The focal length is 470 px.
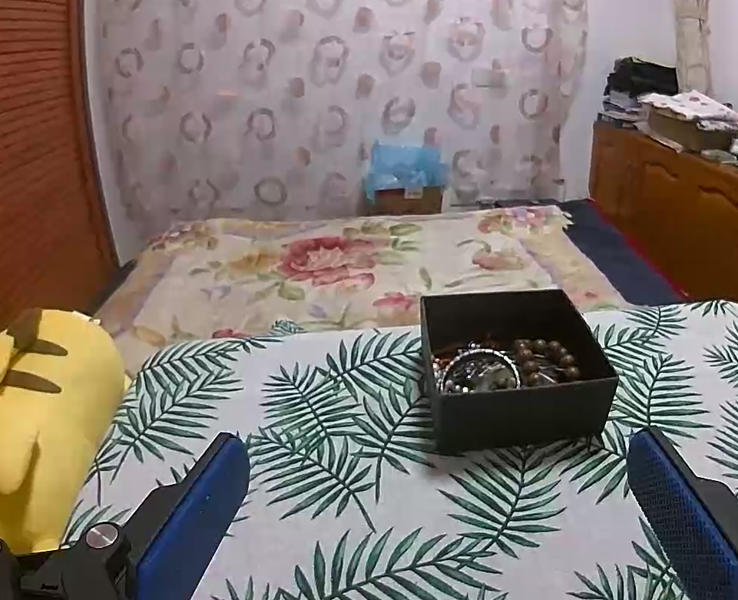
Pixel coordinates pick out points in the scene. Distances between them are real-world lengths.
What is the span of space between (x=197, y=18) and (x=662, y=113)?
2031mm

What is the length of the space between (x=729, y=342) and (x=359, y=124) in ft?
6.352

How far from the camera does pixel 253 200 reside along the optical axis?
7.163ft

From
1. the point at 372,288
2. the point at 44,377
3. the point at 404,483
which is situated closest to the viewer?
the point at 404,483

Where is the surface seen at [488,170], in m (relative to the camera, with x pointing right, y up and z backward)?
(0.569, 0.628, -2.179)

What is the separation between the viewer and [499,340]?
16.17 inches

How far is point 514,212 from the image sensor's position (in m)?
1.499

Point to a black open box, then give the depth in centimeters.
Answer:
(521, 411), 29.7 centimeters

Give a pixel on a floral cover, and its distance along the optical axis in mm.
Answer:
[347,263], 1269 mm

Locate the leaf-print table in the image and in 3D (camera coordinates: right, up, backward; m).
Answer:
(378, 585), at (0.000, -0.162, -0.235)

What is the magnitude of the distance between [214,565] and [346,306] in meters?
0.828

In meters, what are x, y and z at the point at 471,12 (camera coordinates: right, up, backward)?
(0.424, 1.314, -1.835)

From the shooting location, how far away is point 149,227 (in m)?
2.194

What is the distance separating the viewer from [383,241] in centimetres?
137.4

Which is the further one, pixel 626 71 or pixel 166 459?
pixel 626 71

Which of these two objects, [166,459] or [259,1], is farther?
[259,1]

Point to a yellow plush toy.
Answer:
(17,432)

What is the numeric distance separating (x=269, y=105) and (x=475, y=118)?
0.961 metres

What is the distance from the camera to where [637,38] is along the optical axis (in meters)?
1.860

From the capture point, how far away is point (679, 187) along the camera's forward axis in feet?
5.006

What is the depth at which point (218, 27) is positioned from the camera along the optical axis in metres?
1.789
